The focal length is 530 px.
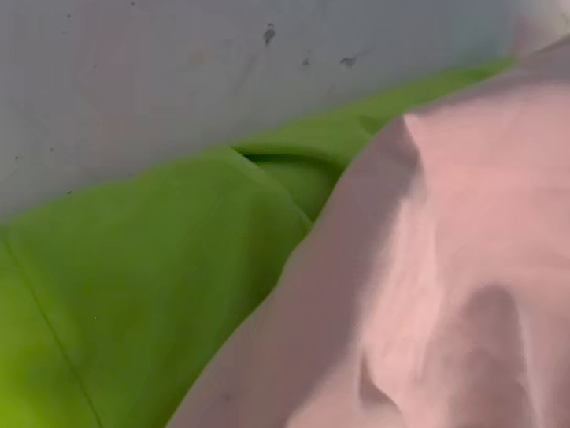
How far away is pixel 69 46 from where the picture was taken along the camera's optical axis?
174 mm

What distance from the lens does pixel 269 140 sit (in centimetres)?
20.2

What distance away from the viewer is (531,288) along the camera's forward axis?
0.674ft

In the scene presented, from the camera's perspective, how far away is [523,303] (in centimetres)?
20.5

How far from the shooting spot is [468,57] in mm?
291

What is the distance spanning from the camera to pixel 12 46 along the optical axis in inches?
6.45

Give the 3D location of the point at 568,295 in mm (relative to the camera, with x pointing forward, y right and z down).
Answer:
(212, 102, 30)

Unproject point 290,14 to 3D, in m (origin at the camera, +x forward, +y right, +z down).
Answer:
(0.225, 0.000, -0.075)

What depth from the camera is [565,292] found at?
0.211 m

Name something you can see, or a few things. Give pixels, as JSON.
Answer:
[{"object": "green shorts", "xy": [109, 326]}]

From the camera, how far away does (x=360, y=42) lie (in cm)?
24.8
